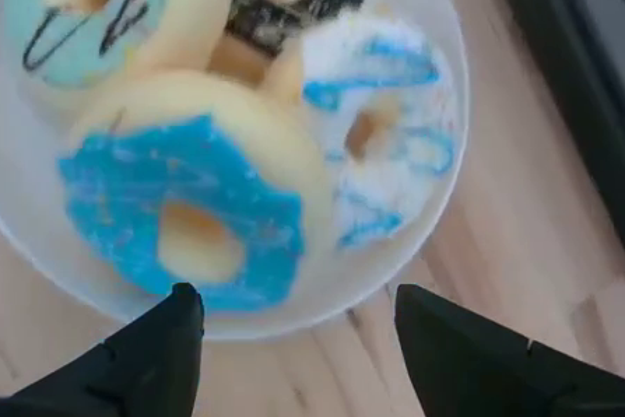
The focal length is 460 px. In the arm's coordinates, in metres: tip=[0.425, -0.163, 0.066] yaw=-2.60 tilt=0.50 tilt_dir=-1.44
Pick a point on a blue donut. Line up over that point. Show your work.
Blue donut: pixel (186, 228)
Spot straight below the gripper: (274, 297)
Error right in the picture ~ -0.026 m
Error up in the picture ~ 0.019 m
Picture right, in the arm's axes = (cos(yaw), sin(yaw)) = (cos(-2.60), sin(-2.60)) = (-0.857, -0.516)
Picture up, in the arm's axes = (-sin(yaw), cos(yaw)) = (0.516, -0.857)
Move = error right * picture right + error up * picture up = -0.026 * (-0.857, -0.516) + 0.019 * (0.516, -0.857) = (0.032, -0.003) m
Target = tip + move = (0.425, -0.163) + (0.032, -0.003) = (0.457, -0.166) m
Length of the move = sqrt(0.032**2 + (-0.003)**2) = 0.032 m
Lined up to begin with (within 0.02 m)? 0.032 >= 0.02, so no
